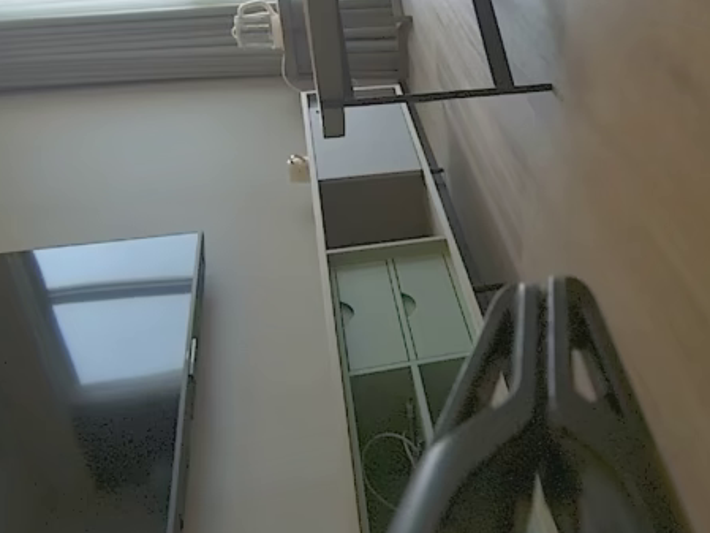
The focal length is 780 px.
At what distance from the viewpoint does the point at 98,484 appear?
75.89 inches

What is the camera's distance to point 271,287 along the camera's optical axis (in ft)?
8.251

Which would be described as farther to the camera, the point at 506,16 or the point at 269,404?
the point at 269,404

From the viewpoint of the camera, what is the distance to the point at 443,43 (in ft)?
8.484

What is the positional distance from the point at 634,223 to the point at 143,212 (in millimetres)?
2034

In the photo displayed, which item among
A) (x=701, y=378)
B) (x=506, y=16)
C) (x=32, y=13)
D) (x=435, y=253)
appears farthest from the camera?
(x=32, y=13)

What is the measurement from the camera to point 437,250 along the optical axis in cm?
206.0

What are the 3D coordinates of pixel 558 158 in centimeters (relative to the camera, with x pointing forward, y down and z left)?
(151.4, -21.2, -40.4)

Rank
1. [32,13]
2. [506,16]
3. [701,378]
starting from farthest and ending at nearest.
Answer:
[32,13], [506,16], [701,378]

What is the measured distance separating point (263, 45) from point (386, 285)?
5.205ft

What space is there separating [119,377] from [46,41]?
181.0 centimetres

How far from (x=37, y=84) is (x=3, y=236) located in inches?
37.94

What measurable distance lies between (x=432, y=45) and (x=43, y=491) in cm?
179.4

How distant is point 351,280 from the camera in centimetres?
199.0

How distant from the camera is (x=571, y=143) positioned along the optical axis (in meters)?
1.417

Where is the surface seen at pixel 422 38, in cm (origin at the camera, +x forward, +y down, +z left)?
(298.7, -88.3, -25.6)

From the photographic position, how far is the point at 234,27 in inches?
121.11

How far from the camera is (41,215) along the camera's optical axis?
2890mm

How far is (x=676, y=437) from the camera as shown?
1.134 m

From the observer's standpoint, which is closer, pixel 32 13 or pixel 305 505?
pixel 305 505

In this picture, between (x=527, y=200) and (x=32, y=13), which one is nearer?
(x=527, y=200)

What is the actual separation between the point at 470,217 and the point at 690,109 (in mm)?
1598

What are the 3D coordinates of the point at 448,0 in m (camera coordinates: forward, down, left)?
(2.365, -0.826, -0.281)
